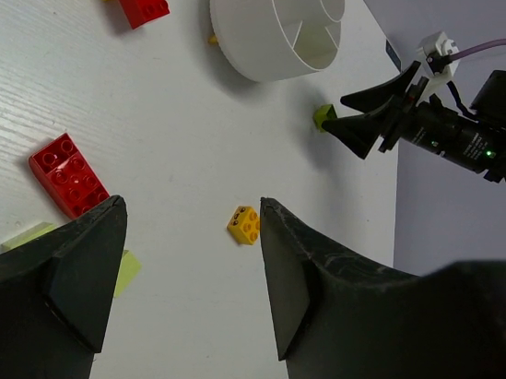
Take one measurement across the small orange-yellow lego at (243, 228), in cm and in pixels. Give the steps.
Actual size ≈ 4.0 cm
Opposite edges: (237, 240), (254, 210)
Size in the image = √((254 - 237)² + (240 - 210)²) = 34 px
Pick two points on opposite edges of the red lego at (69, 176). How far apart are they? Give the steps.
Actual size ≈ 3.4 cm
Opposite edges: (48, 191), (87, 164)
Size in the image = √((87 - 48)² + (191 - 164)²) = 47 px
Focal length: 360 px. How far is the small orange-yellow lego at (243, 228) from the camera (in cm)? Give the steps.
Distance from the camera = focal length · actual size / size in the image = 360 · 4.0 / 34 = 42.4 cm
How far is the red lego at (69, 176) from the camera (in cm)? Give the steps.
Distance from the camera = focal length · actual size / size in the image = 360 · 3.4 / 47 = 26.0 cm
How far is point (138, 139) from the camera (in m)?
0.33
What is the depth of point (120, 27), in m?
0.32
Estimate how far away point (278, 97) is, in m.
0.49
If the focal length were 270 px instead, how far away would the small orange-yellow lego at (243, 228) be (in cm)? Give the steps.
Distance from the camera = focal length · actual size / size in the image = 270 · 4.0 / 34 = 31.8 cm
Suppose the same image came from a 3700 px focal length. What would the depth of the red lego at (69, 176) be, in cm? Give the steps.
Distance from the camera = focal length · actual size / size in the image = 3700 · 3.4 / 47 = 267.7 cm
